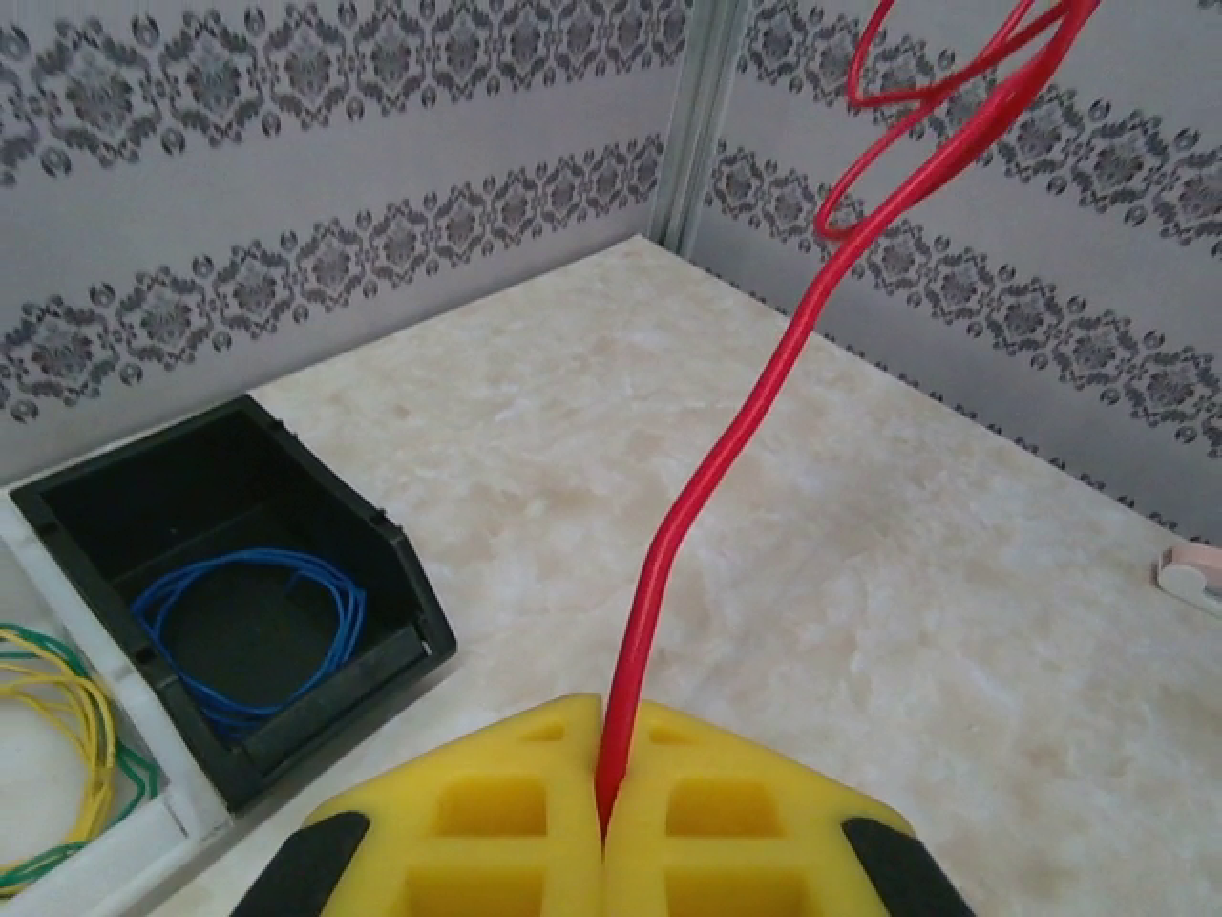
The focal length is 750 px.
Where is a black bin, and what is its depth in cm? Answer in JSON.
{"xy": [222, 482], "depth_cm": 42.6}
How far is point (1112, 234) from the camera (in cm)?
56.4
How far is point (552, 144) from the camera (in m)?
0.640
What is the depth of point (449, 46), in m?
0.515
